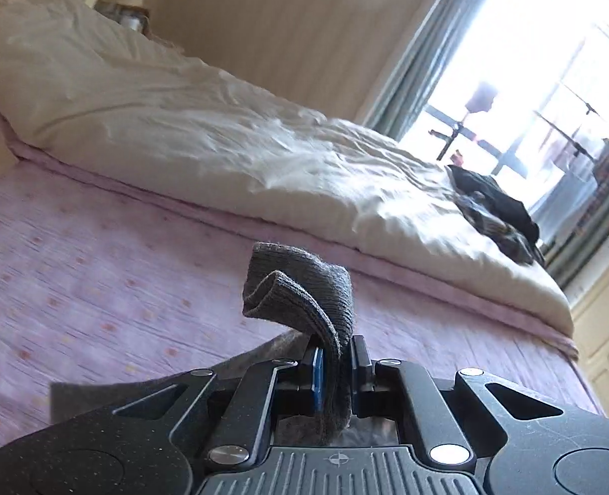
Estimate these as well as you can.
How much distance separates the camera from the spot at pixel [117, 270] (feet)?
1.6 feet.
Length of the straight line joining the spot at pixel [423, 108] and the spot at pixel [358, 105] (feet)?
1.7 feet.
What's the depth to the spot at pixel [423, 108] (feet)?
7.3 feet.
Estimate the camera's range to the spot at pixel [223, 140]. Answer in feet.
2.3 feet.
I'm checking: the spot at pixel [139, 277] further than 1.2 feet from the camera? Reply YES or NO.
YES.
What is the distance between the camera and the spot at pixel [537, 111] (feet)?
6.7 feet.
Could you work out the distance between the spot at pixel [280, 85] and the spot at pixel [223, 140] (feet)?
4.8 feet.
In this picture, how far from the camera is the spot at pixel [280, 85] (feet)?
6.5 feet.
